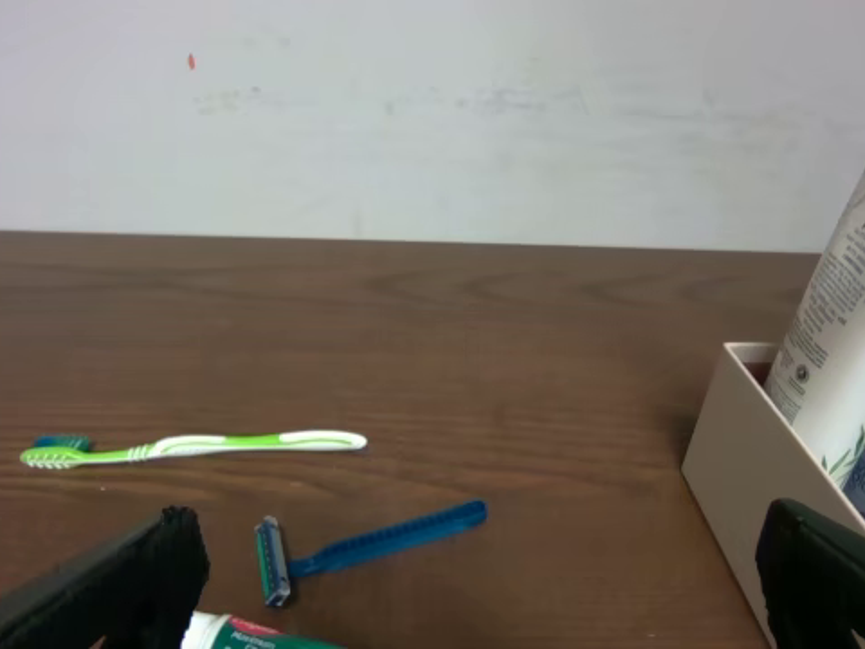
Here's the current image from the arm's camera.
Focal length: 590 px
<question>displacement to the blue razor, fingertip origin, gripper axes
A: right by 5 centimetres, up by 15 centimetres, forward by 14 centimetres
B: left by 5 centimetres, down by 15 centimetres, forward by 14 centimetres
C: right by 5 centimetres, down by 15 centimetres, forward by 14 centimetres
D: left by 5 centimetres, up by 15 centimetres, forward by 14 centimetres</question>
<answer>B</answer>
<question>Is the toothbrush at (63, 451) positioned less than 20 centimetres from the arm's fingertips?
A: Yes
B: No</question>
<answer>B</answer>
